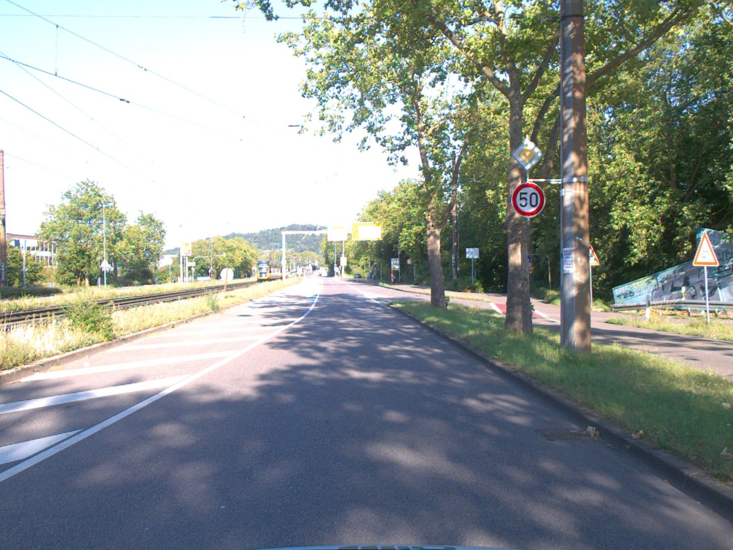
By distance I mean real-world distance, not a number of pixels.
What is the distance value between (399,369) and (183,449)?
6053 mm

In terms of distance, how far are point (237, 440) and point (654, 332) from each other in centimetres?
1698

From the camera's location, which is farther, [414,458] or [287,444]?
[287,444]

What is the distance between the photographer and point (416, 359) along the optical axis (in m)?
13.6

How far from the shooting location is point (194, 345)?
1575cm

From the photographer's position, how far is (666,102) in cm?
3931

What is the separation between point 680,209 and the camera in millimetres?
34386

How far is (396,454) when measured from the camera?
6.43 m

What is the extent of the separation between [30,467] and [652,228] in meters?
33.6

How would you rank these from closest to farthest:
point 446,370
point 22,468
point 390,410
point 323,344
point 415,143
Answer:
point 22,468
point 390,410
point 446,370
point 323,344
point 415,143

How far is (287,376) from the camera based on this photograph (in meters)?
11.1

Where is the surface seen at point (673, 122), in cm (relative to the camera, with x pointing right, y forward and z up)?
(1508, 3653, 716)

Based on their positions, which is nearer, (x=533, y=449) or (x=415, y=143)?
(x=533, y=449)

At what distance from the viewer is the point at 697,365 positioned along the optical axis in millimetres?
13302

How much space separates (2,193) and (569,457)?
64700 mm

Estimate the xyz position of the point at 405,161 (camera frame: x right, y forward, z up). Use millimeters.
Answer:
(1583, 30120, 4410)

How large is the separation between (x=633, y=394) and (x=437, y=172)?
61.4ft

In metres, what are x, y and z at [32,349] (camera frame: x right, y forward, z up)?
(-4.99, 10.99, -1.06)

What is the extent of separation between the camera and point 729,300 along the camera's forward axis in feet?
101

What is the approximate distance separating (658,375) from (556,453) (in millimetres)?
4607

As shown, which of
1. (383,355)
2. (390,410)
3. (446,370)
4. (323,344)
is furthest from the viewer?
(323,344)

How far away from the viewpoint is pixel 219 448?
6.47 metres

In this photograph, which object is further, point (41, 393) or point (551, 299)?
point (551, 299)
